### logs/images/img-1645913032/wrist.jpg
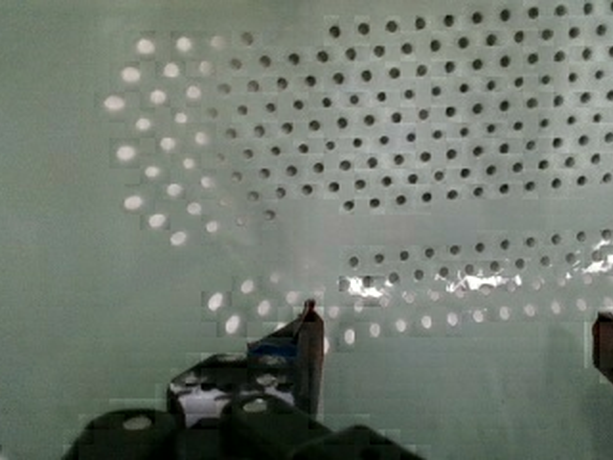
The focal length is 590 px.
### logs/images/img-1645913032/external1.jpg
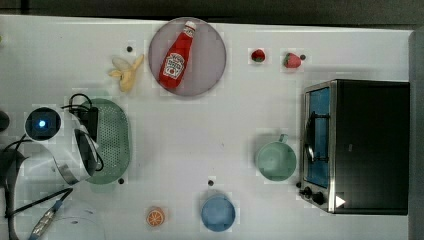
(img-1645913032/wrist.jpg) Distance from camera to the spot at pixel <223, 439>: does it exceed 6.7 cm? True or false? true
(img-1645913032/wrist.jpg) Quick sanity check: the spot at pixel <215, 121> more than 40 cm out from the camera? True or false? false
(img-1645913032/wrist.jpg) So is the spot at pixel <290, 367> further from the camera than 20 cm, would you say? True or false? false
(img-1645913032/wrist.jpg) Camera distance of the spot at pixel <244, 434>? 9.8 cm
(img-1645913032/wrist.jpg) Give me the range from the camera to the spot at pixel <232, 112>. 17.4 cm
